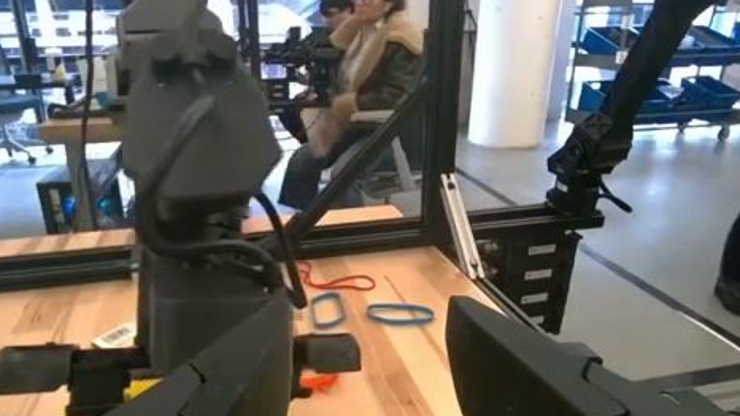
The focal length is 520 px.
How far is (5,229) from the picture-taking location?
9.501 feet

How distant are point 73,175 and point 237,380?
6.891ft

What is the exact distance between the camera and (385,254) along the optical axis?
72.8cm

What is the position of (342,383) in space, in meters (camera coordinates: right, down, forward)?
(-0.026, 0.160, 0.461)

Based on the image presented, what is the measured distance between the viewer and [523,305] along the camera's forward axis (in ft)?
2.72

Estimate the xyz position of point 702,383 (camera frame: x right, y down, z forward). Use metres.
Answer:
(1.137, 0.603, 1.817)

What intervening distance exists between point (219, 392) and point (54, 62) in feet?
14.31

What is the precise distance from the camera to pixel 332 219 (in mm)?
811

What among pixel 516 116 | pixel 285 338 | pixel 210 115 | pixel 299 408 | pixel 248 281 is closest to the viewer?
pixel 285 338

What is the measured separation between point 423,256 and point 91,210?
1672 millimetres

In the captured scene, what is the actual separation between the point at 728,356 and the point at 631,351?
13.25 inches

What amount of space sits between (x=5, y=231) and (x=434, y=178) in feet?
10.22

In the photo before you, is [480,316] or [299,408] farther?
[299,408]

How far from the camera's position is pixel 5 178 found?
12.625ft

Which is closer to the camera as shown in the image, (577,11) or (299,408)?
(299,408)

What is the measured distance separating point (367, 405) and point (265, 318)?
14.78 inches

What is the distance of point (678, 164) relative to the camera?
4.38 m

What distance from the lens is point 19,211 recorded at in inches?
123.95

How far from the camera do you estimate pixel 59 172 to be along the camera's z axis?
2451mm

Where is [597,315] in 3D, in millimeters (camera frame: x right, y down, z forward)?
(955, 453, 2220)

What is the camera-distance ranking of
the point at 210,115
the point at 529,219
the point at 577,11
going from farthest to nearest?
the point at 577,11
the point at 529,219
the point at 210,115

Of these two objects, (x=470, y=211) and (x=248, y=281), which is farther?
(x=470, y=211)

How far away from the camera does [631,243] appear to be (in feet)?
9.54
